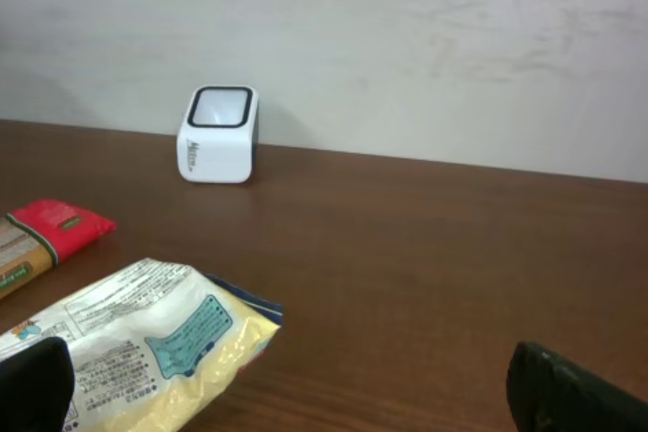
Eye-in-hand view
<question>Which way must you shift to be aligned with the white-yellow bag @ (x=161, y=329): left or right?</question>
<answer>left</answer>
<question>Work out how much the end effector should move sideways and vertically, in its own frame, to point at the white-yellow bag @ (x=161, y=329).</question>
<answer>8.5 centimetres to the left, then 13.0 centimetres down</answer>
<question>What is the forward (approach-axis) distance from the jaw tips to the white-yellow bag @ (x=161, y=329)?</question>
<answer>approx. 16.1 centimetres</answer>
